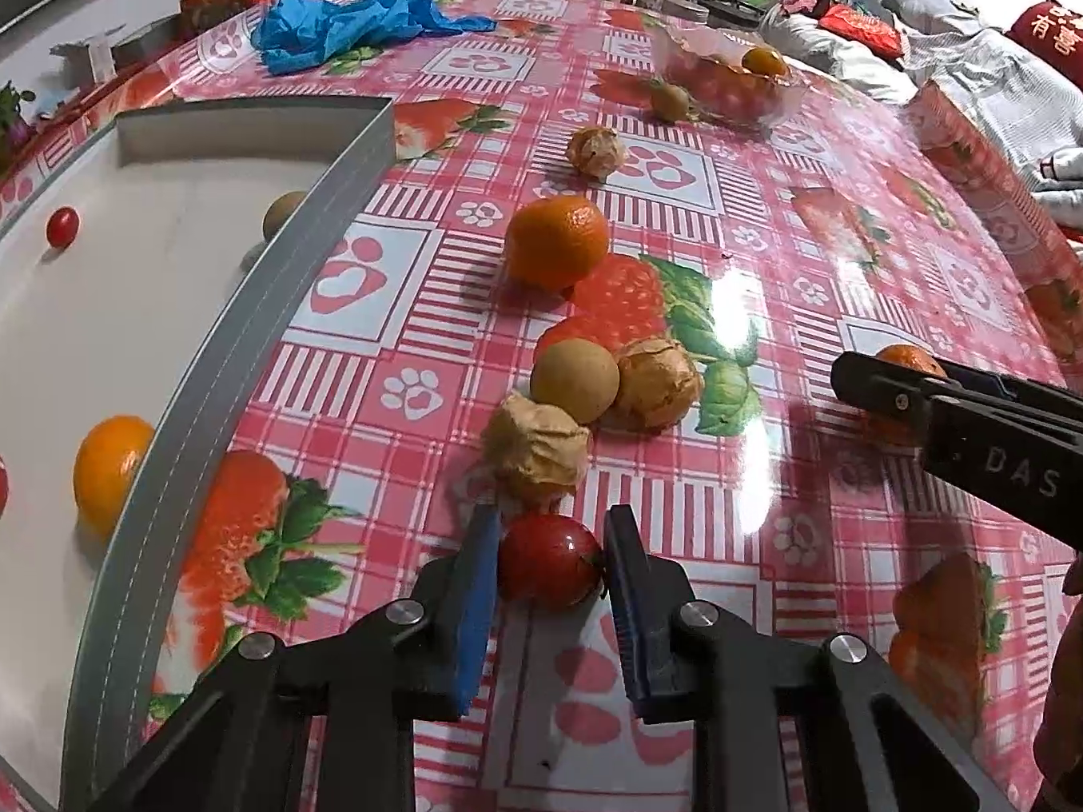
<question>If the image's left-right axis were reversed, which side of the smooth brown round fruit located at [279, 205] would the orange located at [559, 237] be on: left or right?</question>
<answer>left</answer>
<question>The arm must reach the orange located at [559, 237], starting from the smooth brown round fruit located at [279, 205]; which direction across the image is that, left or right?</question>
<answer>right</answer>
